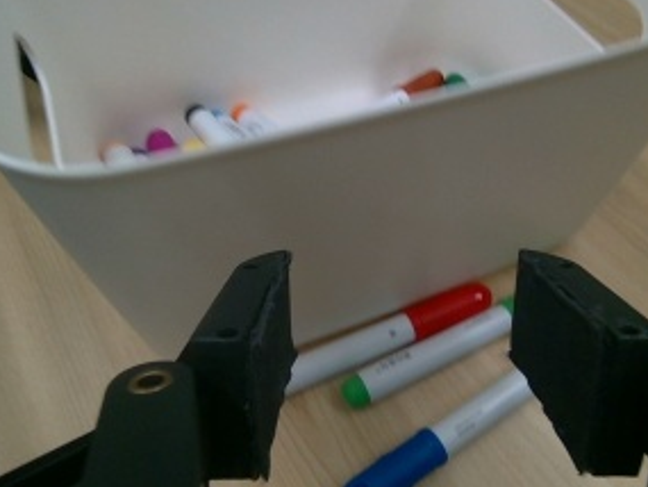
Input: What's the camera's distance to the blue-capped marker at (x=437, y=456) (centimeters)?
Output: 20.0
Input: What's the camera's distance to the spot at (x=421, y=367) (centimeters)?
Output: 22.2
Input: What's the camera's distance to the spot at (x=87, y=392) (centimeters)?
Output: 23.0
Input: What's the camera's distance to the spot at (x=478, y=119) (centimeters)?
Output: 13.6
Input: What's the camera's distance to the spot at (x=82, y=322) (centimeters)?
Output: 25.0
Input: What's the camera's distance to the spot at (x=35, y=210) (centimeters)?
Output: 12.6
